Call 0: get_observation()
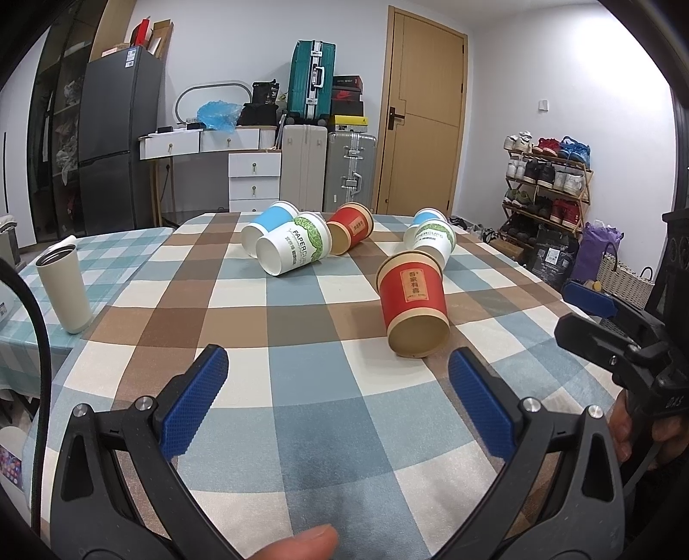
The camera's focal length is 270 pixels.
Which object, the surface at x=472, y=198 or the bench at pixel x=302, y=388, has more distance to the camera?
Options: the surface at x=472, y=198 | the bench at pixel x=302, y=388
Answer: the surface at x=472, y=198
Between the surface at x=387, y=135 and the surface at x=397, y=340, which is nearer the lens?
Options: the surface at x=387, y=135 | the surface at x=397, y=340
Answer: the surface at x=397, y=340
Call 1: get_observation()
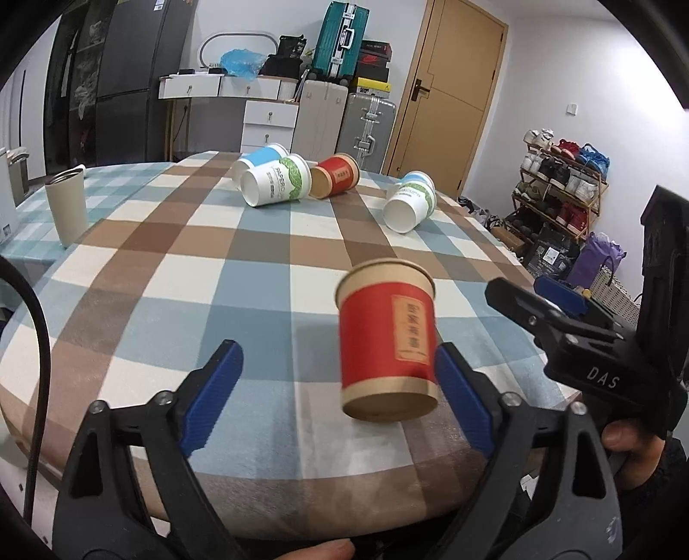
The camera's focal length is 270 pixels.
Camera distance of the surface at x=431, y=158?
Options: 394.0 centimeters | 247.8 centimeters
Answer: 247.8 centimeters
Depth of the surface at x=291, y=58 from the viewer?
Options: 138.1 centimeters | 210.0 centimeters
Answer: 138.1 centimeters
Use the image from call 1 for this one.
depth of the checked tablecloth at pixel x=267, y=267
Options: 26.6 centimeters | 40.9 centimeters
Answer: 26.6 centimeters
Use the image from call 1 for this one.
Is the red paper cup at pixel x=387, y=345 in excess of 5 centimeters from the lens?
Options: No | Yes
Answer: Yes
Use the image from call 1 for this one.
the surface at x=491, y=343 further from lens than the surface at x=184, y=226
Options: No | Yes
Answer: No
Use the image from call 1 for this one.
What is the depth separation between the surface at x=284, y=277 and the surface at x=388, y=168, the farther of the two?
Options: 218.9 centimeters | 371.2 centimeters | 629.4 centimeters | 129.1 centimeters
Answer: 218.9 centimeters
